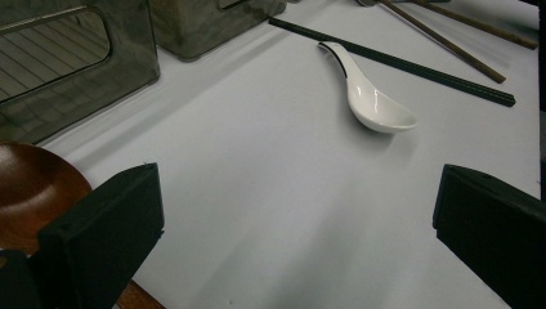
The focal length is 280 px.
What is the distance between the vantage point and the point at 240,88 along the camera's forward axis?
0.216 metres

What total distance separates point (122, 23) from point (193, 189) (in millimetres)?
105

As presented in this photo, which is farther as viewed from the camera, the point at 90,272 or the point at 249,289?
the point at 249,289

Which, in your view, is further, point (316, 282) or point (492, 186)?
point (316, 282)

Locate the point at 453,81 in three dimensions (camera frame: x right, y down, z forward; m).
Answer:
(0.170, -0.068, 0.260)

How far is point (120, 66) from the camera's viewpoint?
174 mm

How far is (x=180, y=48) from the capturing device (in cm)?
21.7

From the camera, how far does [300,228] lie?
152mm

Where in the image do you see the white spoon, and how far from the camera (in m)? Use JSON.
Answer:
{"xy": [370, 97], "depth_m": 0.211}

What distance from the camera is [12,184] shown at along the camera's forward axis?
132 millimetres

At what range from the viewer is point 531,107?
0.257 metres

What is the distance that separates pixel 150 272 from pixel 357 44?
0.862 feet

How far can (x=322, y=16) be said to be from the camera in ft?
1.029

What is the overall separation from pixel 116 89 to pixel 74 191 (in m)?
0.074

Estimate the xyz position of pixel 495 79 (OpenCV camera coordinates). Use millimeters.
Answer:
(222, -75, 277)

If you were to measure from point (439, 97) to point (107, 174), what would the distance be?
0.266 m

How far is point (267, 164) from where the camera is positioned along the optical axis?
0.175 meters

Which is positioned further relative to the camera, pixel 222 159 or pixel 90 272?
pixel 222 159
